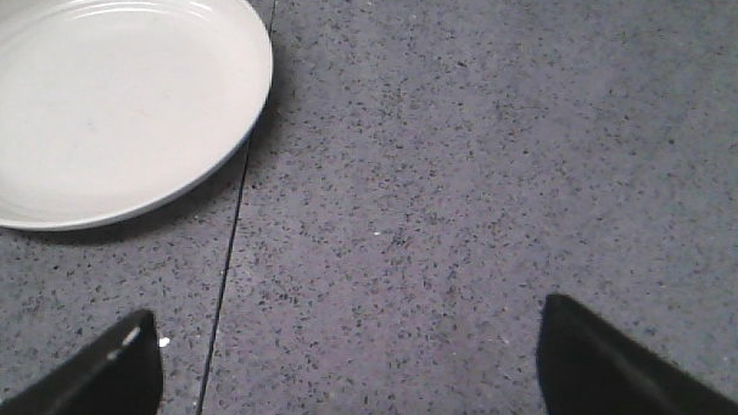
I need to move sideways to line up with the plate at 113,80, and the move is 0.138 m to the left.
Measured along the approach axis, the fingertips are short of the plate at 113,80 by 0.258 m.
